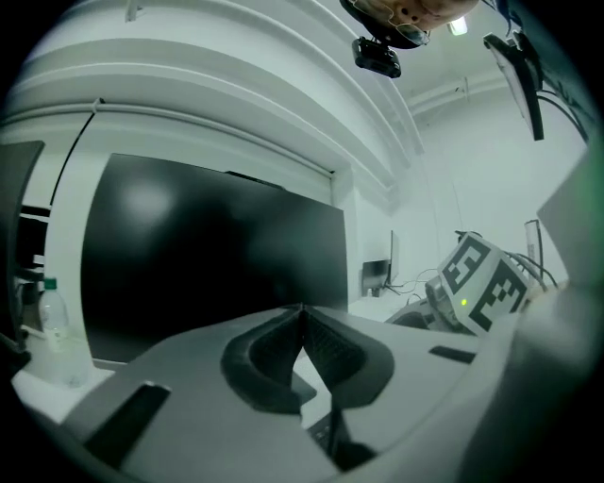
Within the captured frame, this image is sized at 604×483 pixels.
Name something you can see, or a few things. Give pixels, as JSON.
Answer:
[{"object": "water bottle", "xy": [53, 321]}]

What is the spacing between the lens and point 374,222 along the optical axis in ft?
4.115

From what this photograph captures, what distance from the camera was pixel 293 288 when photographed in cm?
26.0

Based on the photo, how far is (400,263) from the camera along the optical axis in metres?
1.491

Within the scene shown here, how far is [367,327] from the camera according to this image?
0.219 ft

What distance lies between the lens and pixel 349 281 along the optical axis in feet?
3.102

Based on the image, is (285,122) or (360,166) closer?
(285,122)

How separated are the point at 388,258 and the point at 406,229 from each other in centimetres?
42.9

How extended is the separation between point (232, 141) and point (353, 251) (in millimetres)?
1032

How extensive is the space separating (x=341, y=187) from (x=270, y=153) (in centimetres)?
60.8

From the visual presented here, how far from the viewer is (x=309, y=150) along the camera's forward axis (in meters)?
0.905

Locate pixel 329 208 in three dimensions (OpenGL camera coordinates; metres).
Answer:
(0.073, 0.081, -0.358)

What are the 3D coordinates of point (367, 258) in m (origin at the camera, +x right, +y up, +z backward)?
(0.536, -0.159, -1.087)

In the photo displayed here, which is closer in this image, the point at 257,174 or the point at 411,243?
the point at 257,174

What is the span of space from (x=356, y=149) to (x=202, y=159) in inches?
47.16

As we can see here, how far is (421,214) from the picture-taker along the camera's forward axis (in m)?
1.360

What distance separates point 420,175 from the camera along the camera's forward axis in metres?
1.377

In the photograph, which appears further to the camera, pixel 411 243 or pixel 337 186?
pixel 411 243
